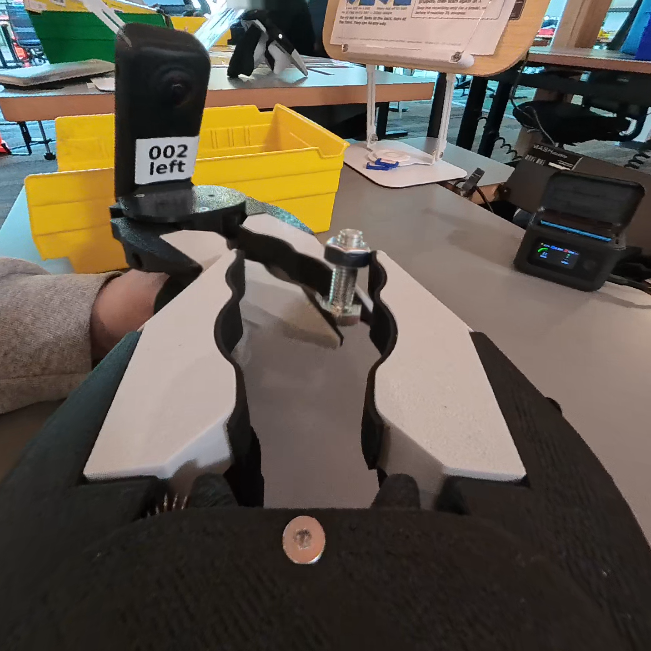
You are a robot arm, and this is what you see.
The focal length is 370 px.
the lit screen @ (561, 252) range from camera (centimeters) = 34
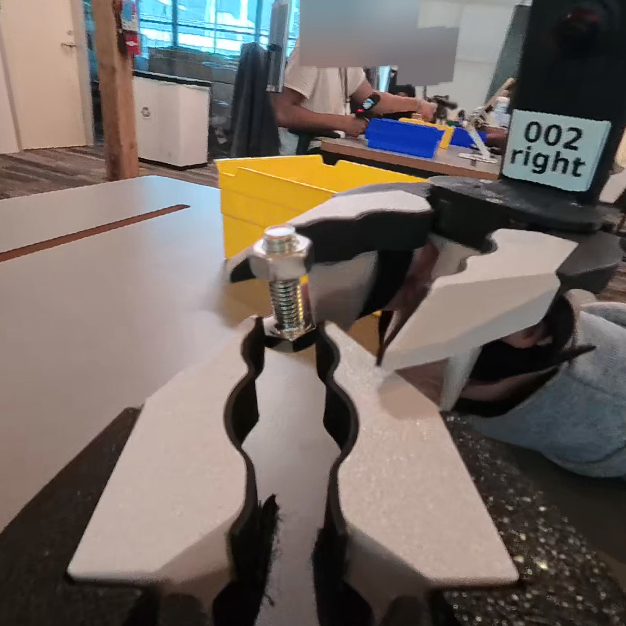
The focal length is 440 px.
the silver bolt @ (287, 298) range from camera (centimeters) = 13
